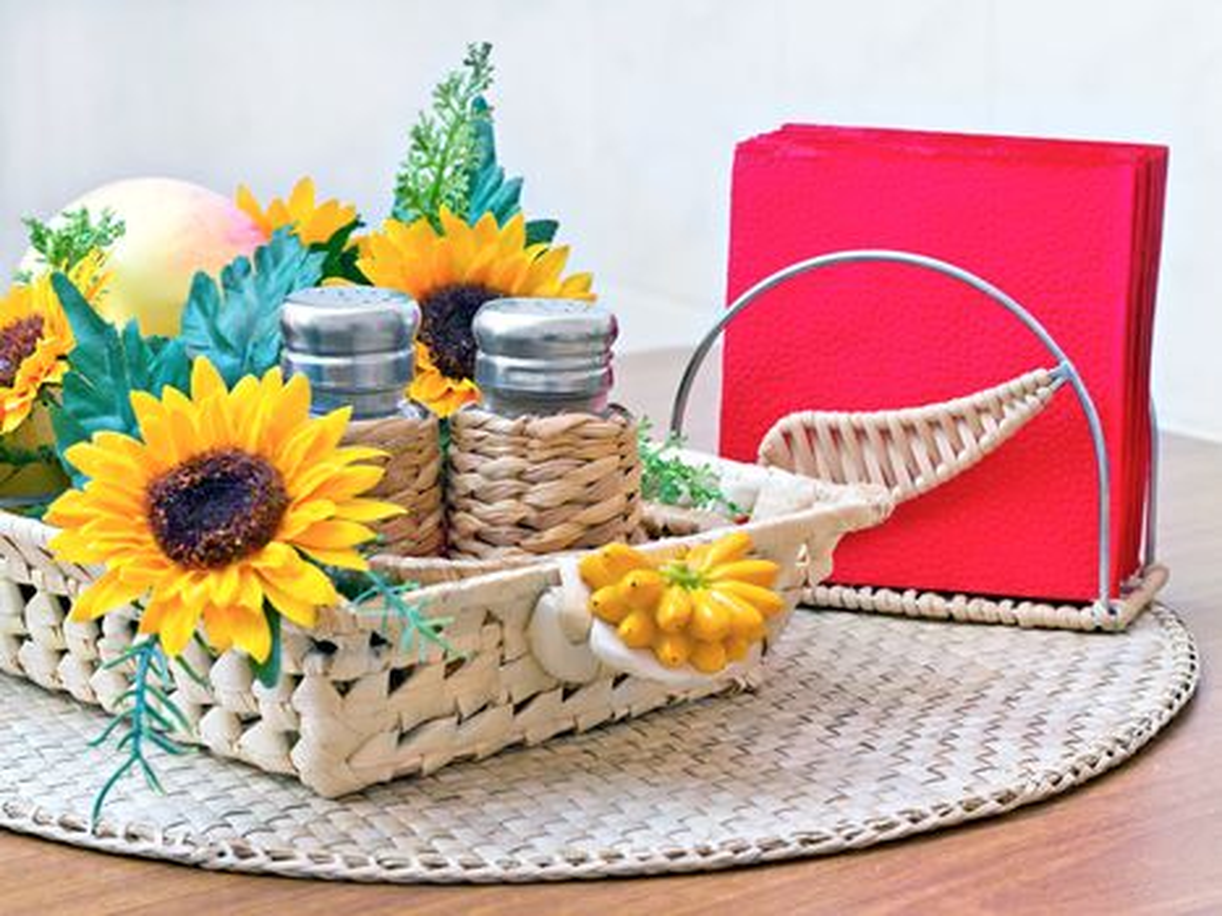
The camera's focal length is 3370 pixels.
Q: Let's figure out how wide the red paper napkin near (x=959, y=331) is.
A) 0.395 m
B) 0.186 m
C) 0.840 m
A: B) 0.186 m
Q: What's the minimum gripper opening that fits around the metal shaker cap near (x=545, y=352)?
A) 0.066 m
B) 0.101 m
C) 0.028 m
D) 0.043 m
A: D) 0.043 m
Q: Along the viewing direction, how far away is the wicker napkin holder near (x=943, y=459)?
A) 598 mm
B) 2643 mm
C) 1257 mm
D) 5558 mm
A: C) 1257 mm
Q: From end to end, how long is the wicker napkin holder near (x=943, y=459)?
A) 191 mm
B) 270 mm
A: A) 191 mm
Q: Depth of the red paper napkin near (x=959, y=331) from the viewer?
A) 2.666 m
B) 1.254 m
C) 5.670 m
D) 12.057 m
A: B) 1.254 m
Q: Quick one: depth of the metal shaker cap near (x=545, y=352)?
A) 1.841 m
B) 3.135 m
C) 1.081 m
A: C) 1.081 m
